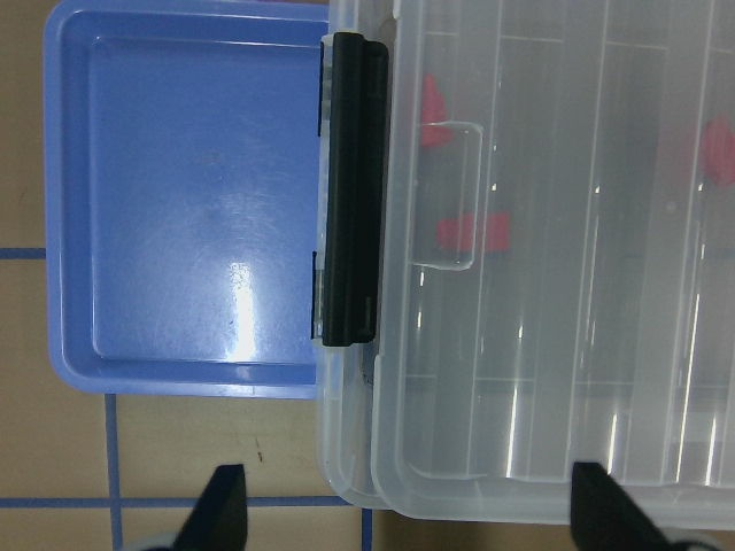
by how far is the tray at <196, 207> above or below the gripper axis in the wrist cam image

0.087 metres up.

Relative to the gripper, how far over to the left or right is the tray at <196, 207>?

0.165 metres to the left.

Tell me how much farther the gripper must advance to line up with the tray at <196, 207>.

0.317 metres.

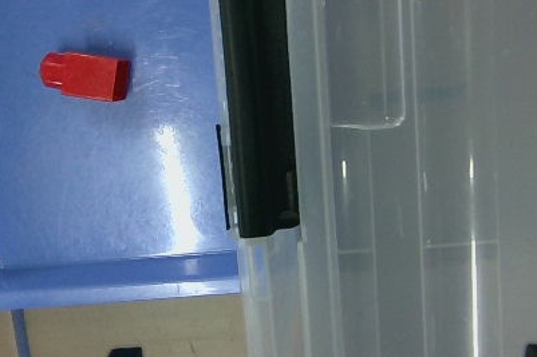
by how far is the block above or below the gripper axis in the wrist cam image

0.067 metres up.

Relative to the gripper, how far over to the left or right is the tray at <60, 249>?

0.189 metres to the left.

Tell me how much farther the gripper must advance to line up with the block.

0.282 metres.

